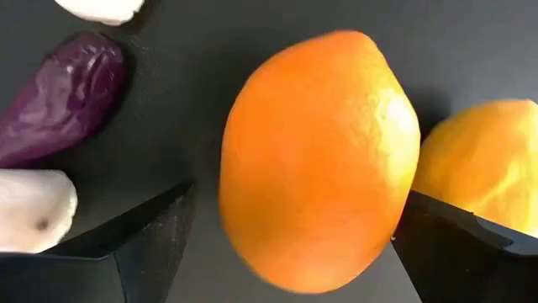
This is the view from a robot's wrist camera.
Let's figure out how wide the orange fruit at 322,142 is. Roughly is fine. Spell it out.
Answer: five centimetres
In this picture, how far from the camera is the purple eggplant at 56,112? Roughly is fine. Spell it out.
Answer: eight centimetres
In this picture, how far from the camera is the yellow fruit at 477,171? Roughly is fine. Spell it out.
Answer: nine centimetres
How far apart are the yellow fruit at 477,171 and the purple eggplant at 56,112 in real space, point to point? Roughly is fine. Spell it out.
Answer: thirteen centimetres
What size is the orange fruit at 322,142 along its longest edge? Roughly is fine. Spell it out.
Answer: seven centimetres
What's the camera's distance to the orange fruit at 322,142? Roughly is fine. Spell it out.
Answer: six centimetres
